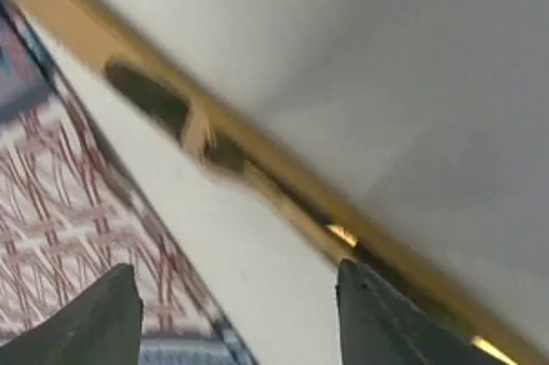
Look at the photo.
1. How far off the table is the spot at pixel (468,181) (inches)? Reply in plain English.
Its height is 0.0 inches.
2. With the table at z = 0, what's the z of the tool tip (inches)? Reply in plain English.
The drop is 1.0 inches.
